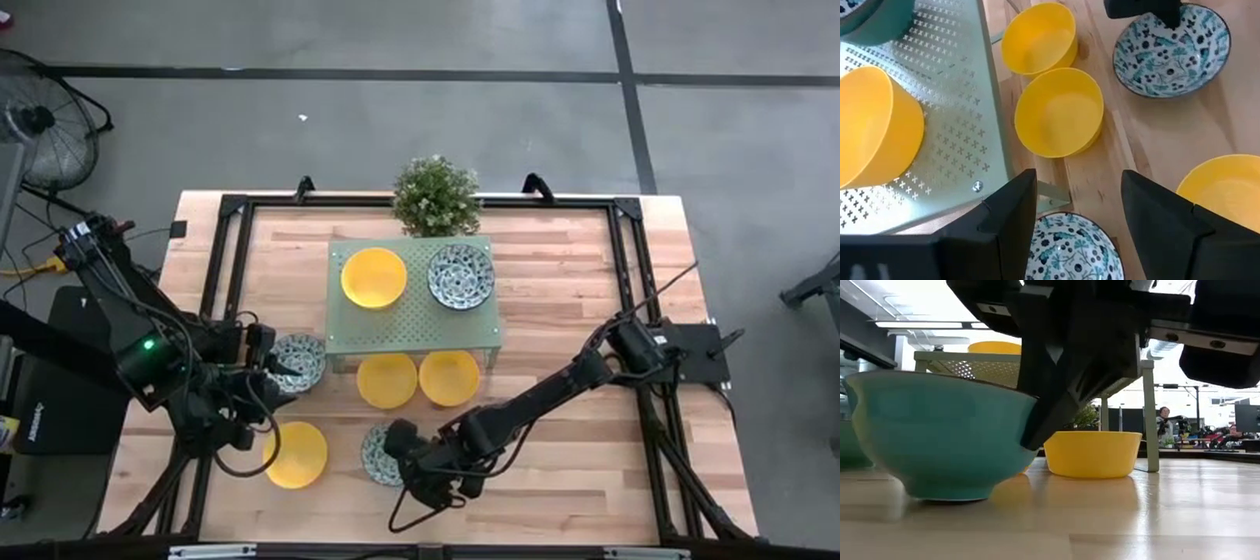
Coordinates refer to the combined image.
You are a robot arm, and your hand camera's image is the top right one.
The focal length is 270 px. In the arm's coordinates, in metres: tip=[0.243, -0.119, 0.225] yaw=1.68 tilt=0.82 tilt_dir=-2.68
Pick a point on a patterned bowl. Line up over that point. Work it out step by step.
Patterned bowl: pixel (1065, 251)
Where the gripper would land: (1136, 227)
Gap right in the image ≈ -0.083 m
Gap up in the image ≈ -0.026 m
Image right, in the arm's axes = (cos(yaw), sin(yaw)) = (cos(1.68), sin(1.68)) = (-0.109, 0.994)
Image up, in the arm's axes = (-sin(yaw), cos(yaw)) = (-0.994, -0.109)
Move = gap right * image right + gap up * image up = -0.083 * (-0.109, 0.994) + (-0.026) * (-0.994, -0.109) = (0.035, -0.080) m
New position = tip + move = (0.243, -0.119) + (0.035, -0.080) = (0.278, -0.199) m
Distance to move = sqrt(0.035^2 + (-0.080)^2) = 0.087 m
Lined up to begin with (within 0.02 m)? 0.087 >= 0.02, so no
